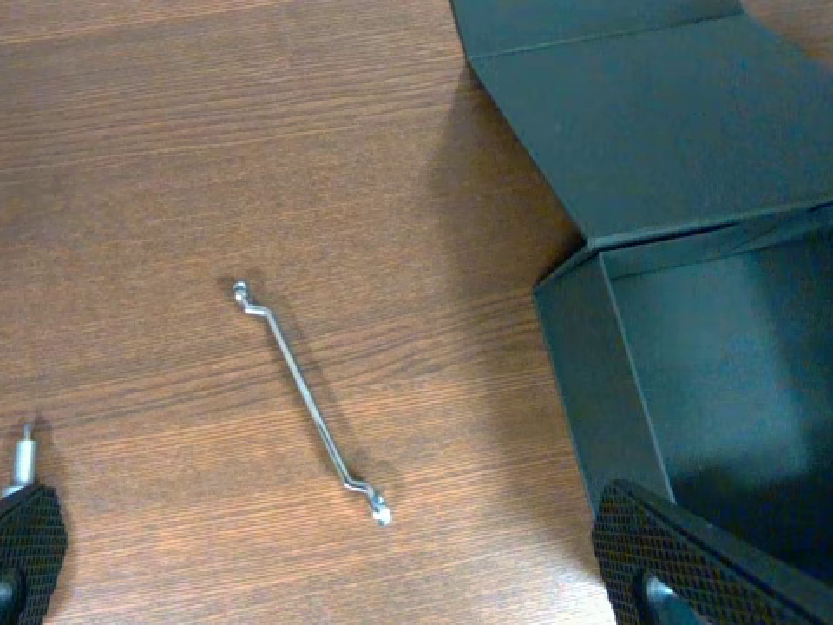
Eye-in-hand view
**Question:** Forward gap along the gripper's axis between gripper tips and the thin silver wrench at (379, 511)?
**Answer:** 6.4 inches

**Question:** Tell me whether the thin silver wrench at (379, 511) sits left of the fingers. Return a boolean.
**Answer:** false

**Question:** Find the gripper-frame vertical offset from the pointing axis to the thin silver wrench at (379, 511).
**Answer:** 6.5 inches down

